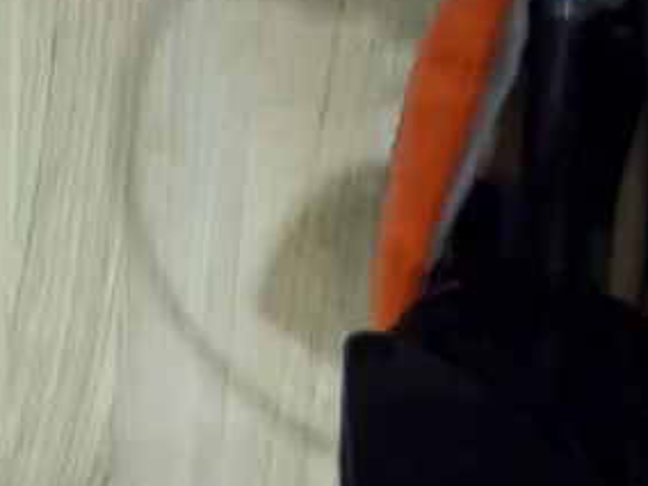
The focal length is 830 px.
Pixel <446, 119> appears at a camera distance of 0.218 m.
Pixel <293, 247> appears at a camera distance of 0.304 m.
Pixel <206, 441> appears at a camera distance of 0.324 m.
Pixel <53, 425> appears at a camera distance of 0.336 m.
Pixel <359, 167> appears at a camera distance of 0.295 m.
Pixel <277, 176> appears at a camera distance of 0.301 m.
